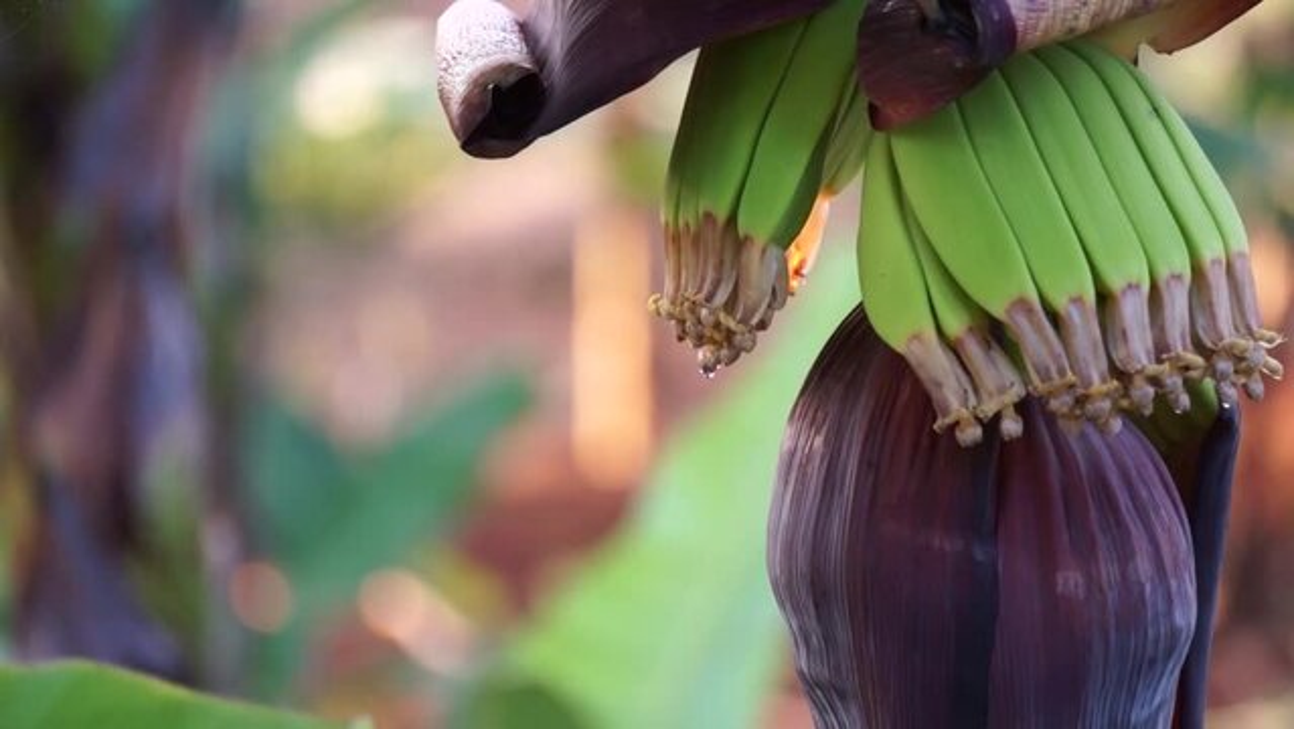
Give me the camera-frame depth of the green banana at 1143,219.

81.5 cm

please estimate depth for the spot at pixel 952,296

82.0 cm

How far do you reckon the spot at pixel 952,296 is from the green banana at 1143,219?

5.9 cm

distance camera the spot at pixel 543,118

78.3 cm

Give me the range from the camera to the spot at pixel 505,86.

79.3 cm

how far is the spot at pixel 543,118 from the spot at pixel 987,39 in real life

12.5 cm

